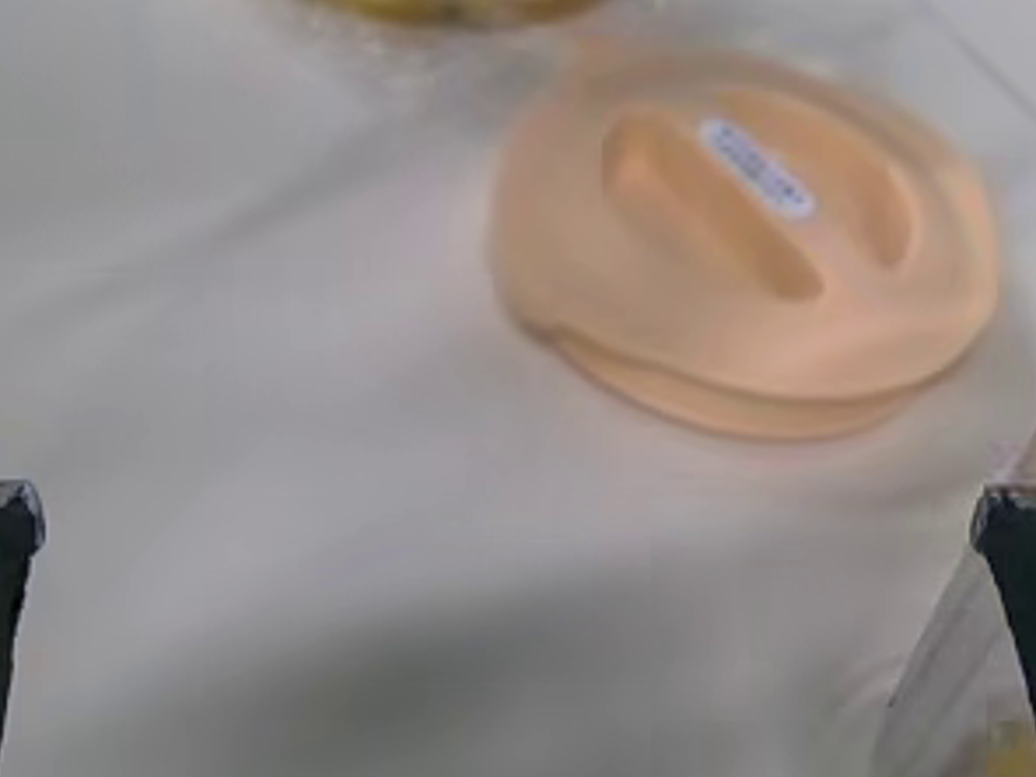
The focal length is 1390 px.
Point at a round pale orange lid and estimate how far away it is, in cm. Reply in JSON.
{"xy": [743, 239], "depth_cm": 33.7}
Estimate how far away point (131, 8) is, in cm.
39.4
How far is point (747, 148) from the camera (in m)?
0.35
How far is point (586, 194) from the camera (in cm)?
34.7
